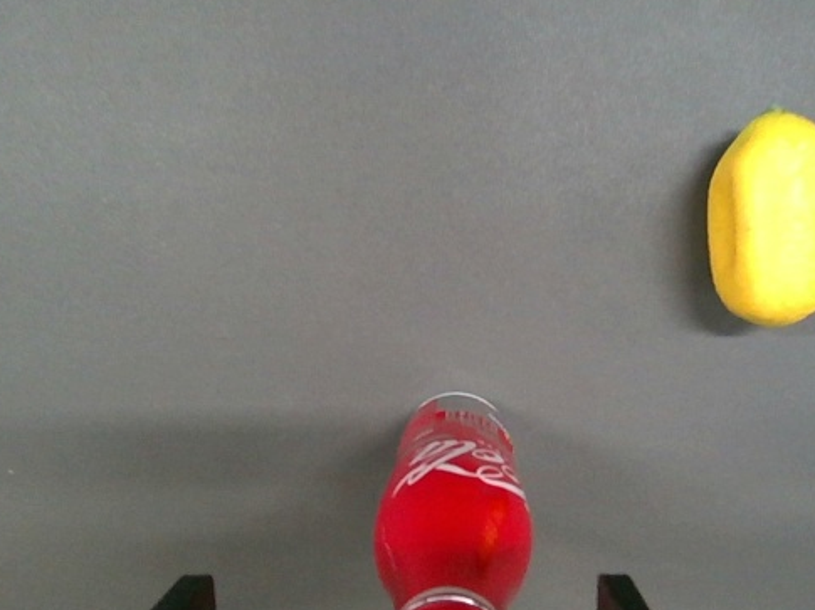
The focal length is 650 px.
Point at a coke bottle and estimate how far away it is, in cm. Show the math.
Pixel: (452, 523)
Opposite edges: (378, 571), (525, 571)
Size in pixels = 525 - 378 = 147 px
Physical size ~ 4.1 cm
Distance from the camera = focal length * physical size / size in pixels = 650 * 4.1 / 147 = 18.1 cm
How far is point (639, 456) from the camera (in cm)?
31.1
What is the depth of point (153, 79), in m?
0.287
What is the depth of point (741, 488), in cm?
31.3
